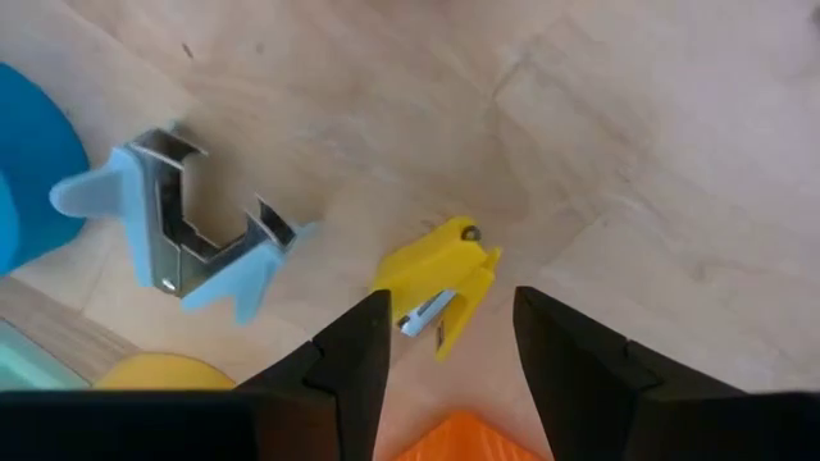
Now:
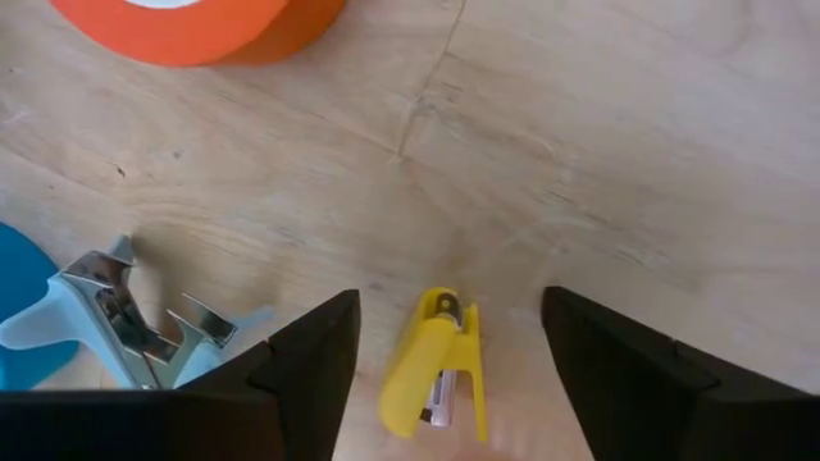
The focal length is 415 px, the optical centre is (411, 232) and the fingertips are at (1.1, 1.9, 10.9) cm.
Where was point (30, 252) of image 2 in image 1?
[52, 117]
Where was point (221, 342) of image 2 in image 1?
[285, 247]
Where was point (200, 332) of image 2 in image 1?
[267, 231]
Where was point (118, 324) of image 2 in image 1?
[164, 208]
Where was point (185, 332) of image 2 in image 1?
[247, 230]
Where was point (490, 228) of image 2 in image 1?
[548, 190]
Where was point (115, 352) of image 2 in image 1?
[149, 238]
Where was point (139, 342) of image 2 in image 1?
[178, 232]
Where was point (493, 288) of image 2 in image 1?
[531, 244]
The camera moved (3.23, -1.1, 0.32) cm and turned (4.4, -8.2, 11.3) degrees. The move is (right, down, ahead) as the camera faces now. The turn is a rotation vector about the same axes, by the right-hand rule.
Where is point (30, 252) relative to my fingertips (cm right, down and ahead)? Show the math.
In image 1: (52, 117)
Lens distortion: small
Without the rotation = (52, 117) rotated by (-4.4, 8.2, -11.3) degrees = (138, 219)
Parallax in x = 138 - 30 = 108 px
Pixels from centre = 138 - 411 = -273 px
Depth = (focal length * move right - pixels from centre * move ahead) / parallax = (415 * 3.23 - (-273) * 0.32) / 108 = (1340.45 - (-87.36)) / 108 = 1427.81 / 108 = 13.2 cm
Right of the camera: about -12.3 cm
Down from the camera: about 0.7 cm
From the fingertips = (right, down, depth) - fingertips = (-12.3, 0.7, 13.2) - (1.1, 1.9, 10.9) = (-13.4, -1.2, 2.3) cm
Between the fingers? no
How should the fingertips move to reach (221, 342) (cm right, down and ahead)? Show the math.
In image 1: (285, 247)
Lens distortion: small
Without the rotation = (285, 247) rotated by (-4.4, 8.2, -11.3) degrees = (355, 296)
Parallax in x = 355 - 221 = 134 px
Pixels from centre = 355 - 411 = -56 px
Depth = (focal length * move right - pixels from centre * move ahead) / parallax = (415 * 3.23 - (-56) * 0.32) / 134 = (1340.45 - (-17.92)) / 134 = 1358.37 / 134 = 10.1 cm
Right of the camera = (x - centre x) * depth / focal length = (221 - 411) * 10.1 / 415 = -4.6 cm
Down from the camera = (y - centre y) * depth / focal length = (342 - 232) * 10.1 / 415 = 2.7 cm
From the fingertips = (right, down, depth) - fingertips = (-4.6, 2.7, 10.1) - (1.1, 1.9, 10.9) = (-5.7, 0.8, -0.8) cm
Between the fingers? no
